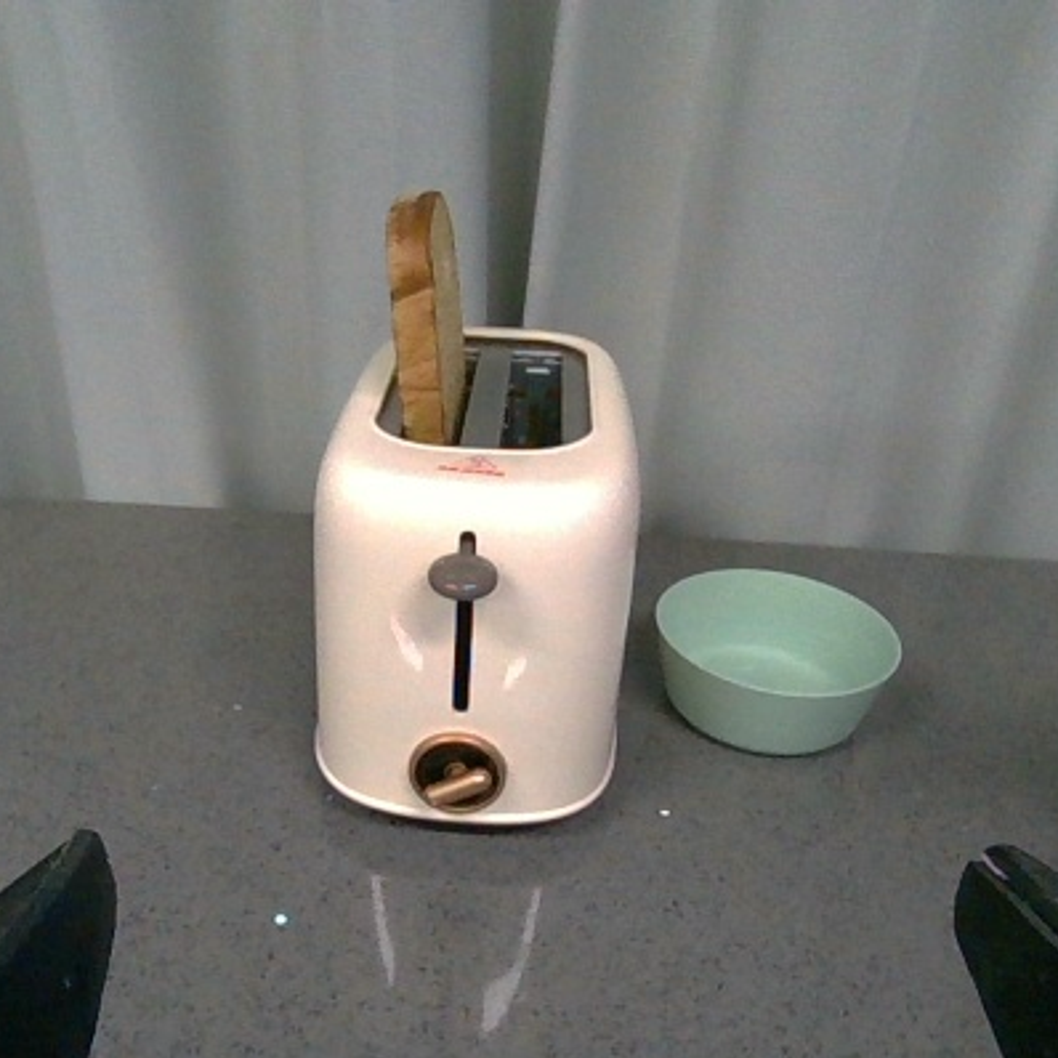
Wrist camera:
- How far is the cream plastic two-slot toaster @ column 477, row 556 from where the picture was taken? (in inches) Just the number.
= 15
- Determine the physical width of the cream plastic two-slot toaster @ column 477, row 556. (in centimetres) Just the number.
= 12
